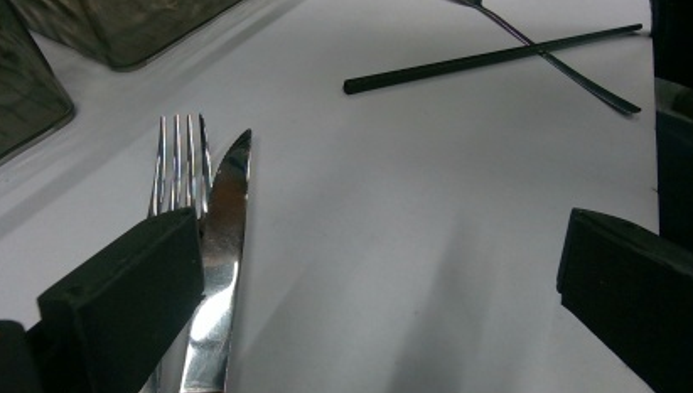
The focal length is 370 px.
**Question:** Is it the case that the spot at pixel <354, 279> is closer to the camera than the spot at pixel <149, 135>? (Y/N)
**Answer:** Y

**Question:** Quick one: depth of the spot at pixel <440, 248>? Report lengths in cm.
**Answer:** roughly 14.5 centimeters

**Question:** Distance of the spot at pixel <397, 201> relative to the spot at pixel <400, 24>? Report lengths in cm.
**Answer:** roughly 14.9 centimeters

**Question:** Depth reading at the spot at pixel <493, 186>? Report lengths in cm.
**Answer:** roughly 16.8 centimeters

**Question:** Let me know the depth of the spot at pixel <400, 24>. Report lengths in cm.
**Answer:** roughly 24.6 centimeters

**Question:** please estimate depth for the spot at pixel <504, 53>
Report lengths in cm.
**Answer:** roughly 23.0 centimeters

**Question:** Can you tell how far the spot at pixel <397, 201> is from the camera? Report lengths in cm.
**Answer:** roughly 15.7 centimeters

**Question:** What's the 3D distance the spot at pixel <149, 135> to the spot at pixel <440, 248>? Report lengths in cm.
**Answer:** roughly 13.8 centimeters

